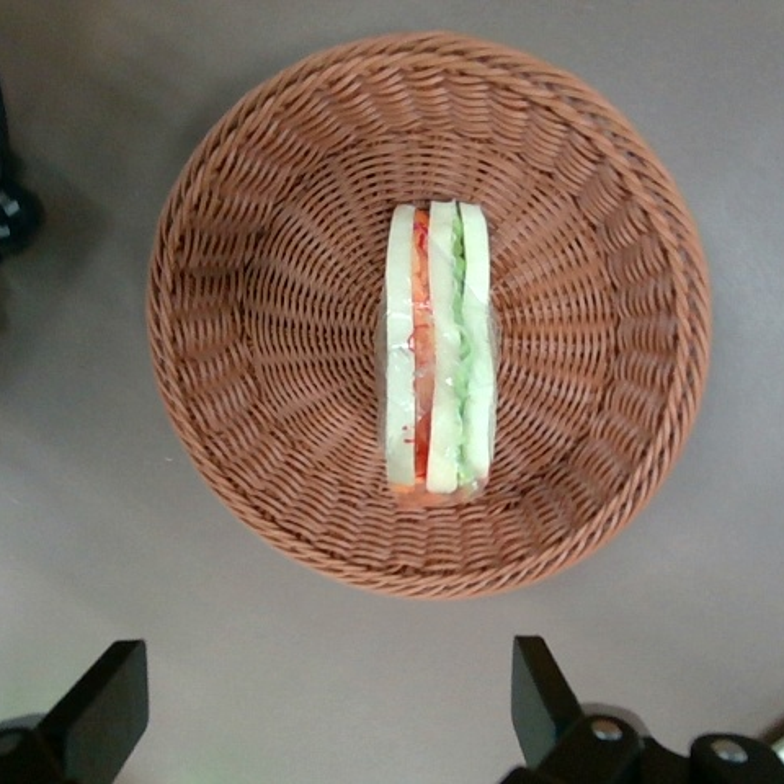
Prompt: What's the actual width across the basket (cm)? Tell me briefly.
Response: 28.8 cm

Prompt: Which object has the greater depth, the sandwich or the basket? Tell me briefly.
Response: Looks like the basket.

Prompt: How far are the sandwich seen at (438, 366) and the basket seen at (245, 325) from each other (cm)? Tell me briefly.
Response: Straight line: 15.4 cm.

